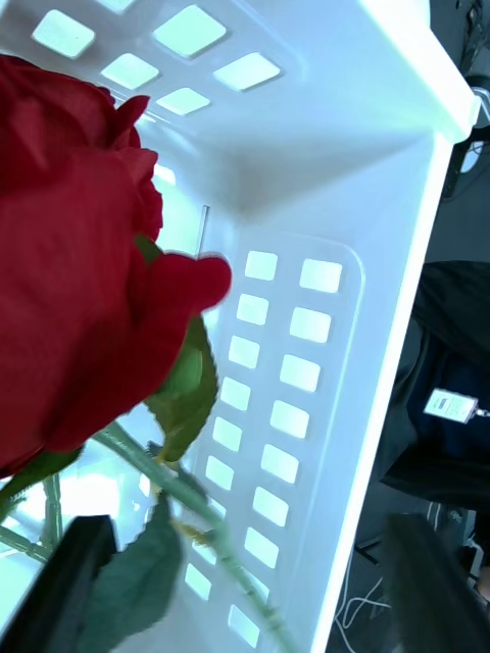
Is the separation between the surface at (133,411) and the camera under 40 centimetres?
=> yes
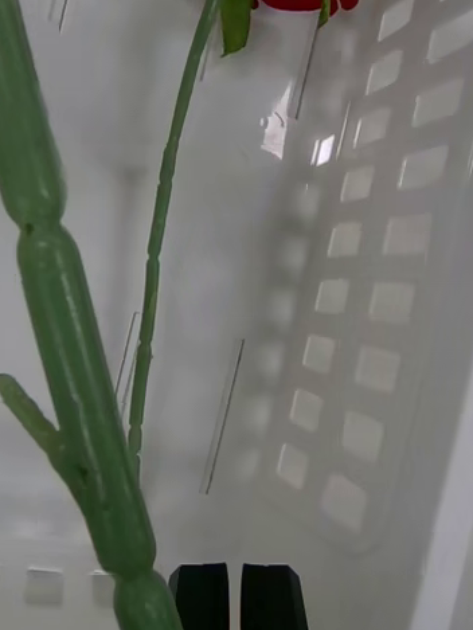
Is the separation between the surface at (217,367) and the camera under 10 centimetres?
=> no
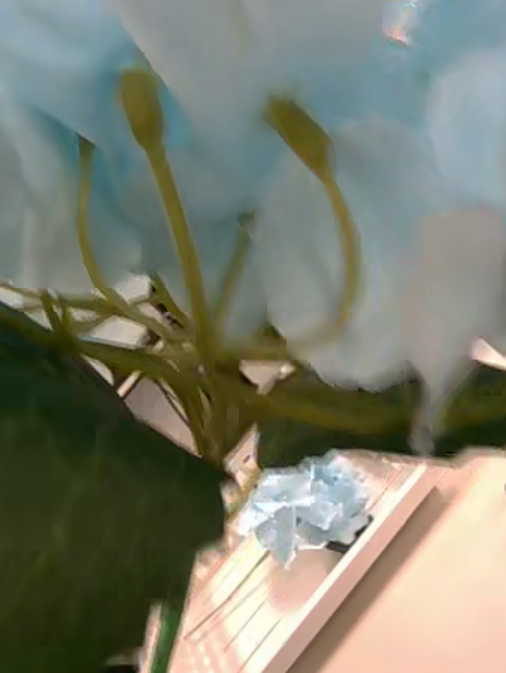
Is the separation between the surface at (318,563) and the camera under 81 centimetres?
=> yes
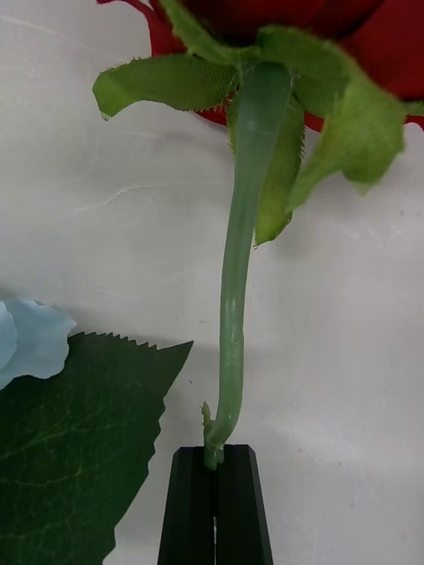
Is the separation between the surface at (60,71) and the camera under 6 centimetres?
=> no
